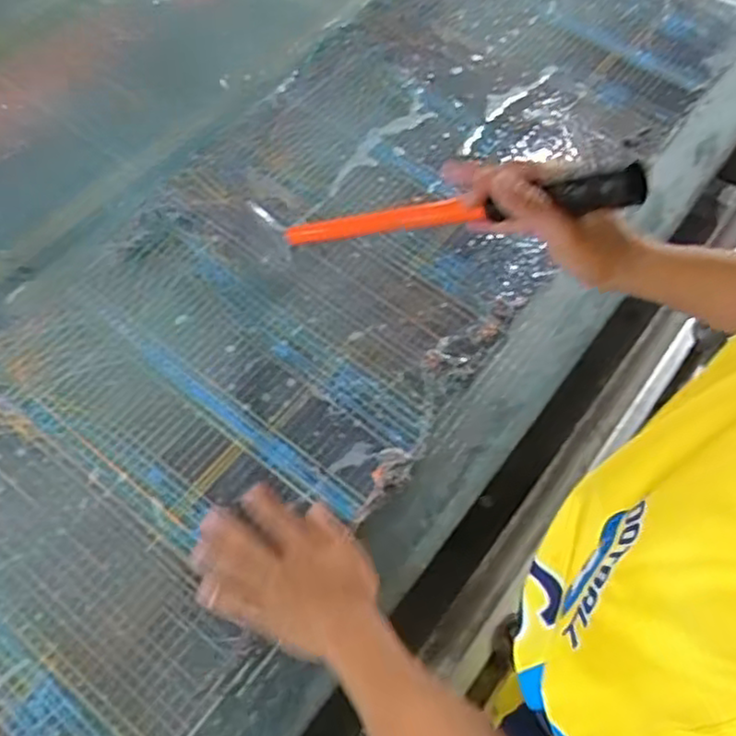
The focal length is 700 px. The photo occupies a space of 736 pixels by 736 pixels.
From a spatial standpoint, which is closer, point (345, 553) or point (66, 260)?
point (345, 553)

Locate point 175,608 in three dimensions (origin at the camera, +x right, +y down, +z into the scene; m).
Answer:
(-0.171, 0.213, 0.623)

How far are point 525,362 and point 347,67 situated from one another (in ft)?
1.621

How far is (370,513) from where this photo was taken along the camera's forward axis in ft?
2.172

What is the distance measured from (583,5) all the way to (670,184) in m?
0.340

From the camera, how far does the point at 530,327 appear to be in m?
0.773

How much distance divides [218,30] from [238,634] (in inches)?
32.06

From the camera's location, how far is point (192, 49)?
3.243 feet

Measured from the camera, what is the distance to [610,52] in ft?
3.222

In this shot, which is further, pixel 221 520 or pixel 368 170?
pixel 368 170

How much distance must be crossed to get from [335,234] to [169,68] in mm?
500

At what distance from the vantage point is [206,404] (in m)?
0.722

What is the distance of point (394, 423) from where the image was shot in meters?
0.715

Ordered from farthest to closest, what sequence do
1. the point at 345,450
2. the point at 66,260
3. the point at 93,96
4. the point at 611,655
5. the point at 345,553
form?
the point at 93,96 > the point at 66,260 > the point at 345,450 > the point at 345,553 > the point at 611,655

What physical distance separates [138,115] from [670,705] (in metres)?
0.970

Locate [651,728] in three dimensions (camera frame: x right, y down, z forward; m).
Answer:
(0.088, 0.111, 0.217)

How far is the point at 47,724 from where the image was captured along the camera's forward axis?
574mm

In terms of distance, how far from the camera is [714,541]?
0.773 ft

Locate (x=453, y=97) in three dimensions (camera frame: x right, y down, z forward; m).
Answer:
(0.113, -0.357, 0.926)

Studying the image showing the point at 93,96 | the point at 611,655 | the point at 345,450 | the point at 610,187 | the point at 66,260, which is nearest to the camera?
the point at 611,655

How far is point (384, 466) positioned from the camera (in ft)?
2.259

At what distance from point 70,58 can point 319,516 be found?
0.765 meters

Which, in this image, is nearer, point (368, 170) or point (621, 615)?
point (621, 615)
